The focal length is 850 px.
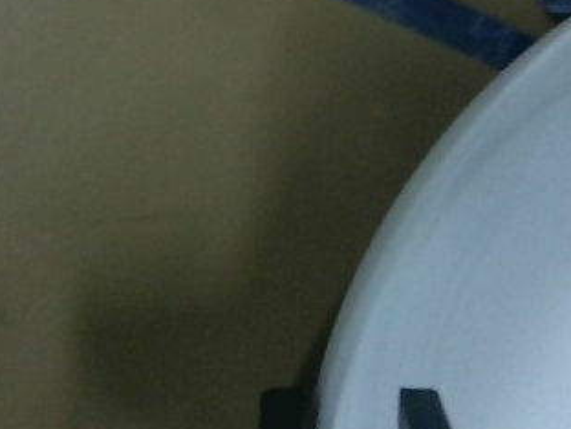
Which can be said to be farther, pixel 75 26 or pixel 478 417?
pixel 478 417

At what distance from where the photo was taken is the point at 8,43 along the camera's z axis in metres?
0.160

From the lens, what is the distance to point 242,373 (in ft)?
0.631

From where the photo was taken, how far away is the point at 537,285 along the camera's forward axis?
0.193 metres

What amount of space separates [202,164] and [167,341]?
0.039 meters

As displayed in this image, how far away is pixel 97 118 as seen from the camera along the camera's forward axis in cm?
16.9

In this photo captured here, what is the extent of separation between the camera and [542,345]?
7.81 inches

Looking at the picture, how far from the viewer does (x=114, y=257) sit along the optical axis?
17.8 cm

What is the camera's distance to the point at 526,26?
0.190 meters

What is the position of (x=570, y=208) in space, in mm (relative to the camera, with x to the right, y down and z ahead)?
(64, -1, 189)

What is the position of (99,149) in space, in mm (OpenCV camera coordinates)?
(-38, -13, 171)

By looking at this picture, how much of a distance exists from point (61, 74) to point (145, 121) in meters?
0.019

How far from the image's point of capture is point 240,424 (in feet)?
0.641

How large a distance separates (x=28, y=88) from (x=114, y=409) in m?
0.071

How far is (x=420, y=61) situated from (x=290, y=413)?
82 millimetres

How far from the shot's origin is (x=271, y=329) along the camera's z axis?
7.53 inches

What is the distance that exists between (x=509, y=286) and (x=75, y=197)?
0.096 metres

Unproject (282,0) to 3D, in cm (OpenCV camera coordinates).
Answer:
(-0.1, -4.4, 17.2)

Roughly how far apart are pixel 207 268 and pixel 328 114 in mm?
42

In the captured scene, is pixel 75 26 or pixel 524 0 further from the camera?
pixel 524 0
